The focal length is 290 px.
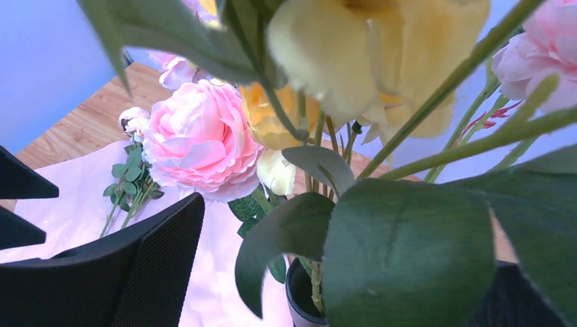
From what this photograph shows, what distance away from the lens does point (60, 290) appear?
0.06m

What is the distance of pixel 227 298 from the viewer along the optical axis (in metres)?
0.47

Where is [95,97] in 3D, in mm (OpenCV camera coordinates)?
(-525, -178, 801)

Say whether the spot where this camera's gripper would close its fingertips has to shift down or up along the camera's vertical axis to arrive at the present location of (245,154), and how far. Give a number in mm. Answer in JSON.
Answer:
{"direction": "up", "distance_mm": 23}

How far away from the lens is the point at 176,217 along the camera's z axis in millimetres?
111

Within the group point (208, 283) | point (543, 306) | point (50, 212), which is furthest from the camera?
point (50, 212)

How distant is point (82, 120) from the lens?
2.468 feet

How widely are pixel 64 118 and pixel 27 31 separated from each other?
0.21 meters

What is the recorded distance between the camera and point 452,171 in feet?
1.63

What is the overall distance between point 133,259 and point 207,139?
0.07m

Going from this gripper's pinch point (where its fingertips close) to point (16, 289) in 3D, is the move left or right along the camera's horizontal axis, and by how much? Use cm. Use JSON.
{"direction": "left", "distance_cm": 3.9}

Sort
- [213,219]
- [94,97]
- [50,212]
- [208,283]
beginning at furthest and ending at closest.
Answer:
[94,97]
[50,212]
[213,219]
[208,283]

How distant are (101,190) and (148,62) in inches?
16.21

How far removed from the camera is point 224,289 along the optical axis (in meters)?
0.47

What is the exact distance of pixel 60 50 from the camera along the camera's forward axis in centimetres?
73.2

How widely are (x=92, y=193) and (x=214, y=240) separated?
30.6 cm

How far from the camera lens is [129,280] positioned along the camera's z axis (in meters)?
0.08

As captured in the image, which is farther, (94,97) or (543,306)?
(94,97)

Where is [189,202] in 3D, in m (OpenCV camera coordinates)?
(-0.042, 0.018, 0.129)

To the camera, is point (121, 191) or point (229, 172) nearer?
point (229, 172)

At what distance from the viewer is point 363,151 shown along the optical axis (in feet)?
1.92

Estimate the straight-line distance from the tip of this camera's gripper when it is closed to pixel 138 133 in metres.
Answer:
0.57

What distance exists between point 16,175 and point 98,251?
0.38m

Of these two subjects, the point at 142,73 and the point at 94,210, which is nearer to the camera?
the point at 94,210

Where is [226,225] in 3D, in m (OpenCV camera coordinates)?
(-0.108, 0.117, 0.539)

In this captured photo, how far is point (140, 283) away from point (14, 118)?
880 mm

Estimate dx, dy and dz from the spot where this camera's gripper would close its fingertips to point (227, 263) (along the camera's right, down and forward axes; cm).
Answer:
(-9.3, 15.3, 34.9)
